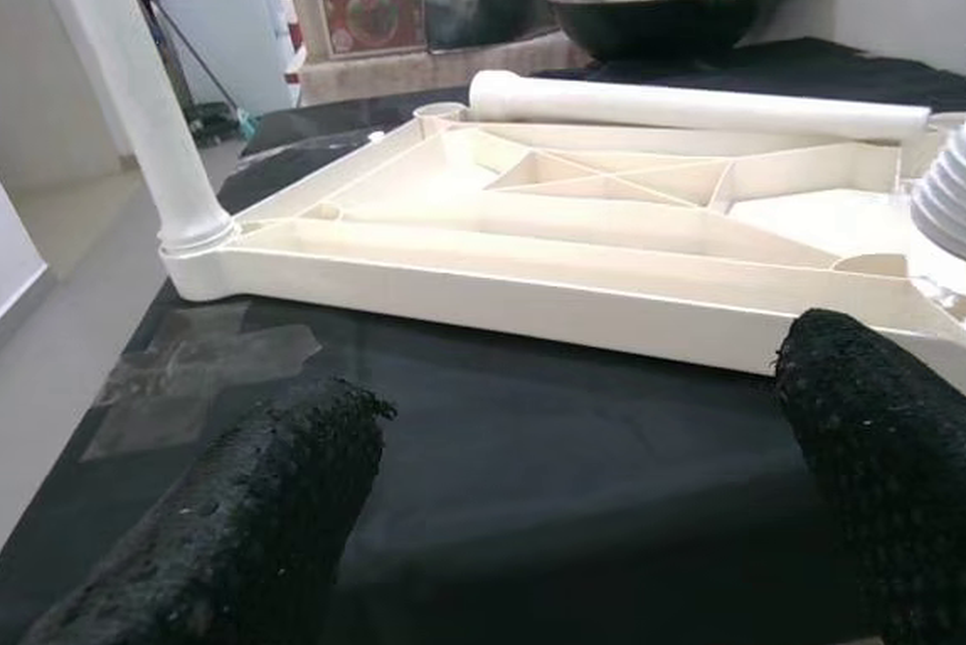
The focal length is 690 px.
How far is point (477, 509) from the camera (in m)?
0.27
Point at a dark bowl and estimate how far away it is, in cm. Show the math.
Pixel: (621, 27)
Opposite edges: (558, 18), (752, 26)
Apparent span = √((752 − 558)² + (26 − 18)²) = 194 px
Physical span ≈ 26.2 cm
Distance = focal length × physical span ÷ apparent span = 690 × 26.2 ÷ 194 = 93.2 cm
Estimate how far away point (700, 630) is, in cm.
28.9
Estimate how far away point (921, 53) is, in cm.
77.9
